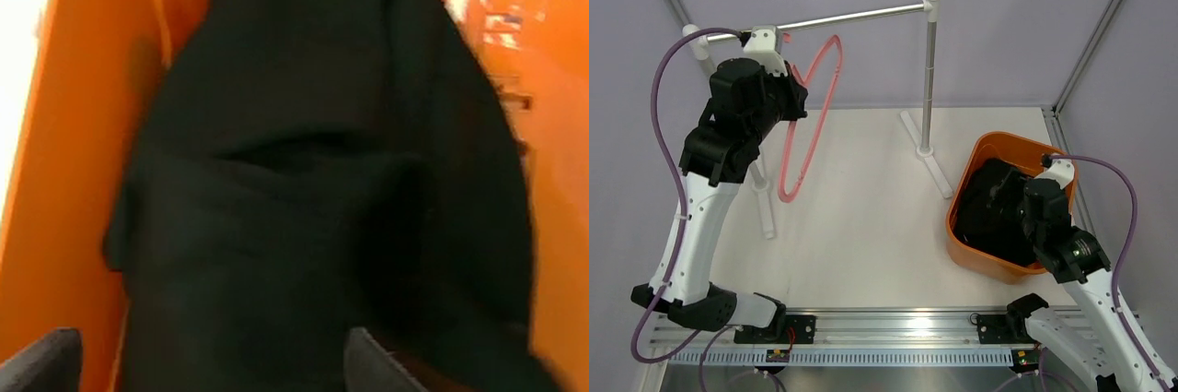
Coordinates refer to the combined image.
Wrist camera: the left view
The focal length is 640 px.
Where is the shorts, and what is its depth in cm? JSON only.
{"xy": [320, 241], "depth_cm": 24.2}
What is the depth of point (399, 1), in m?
0.306
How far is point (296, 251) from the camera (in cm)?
24.1
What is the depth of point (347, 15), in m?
0.295
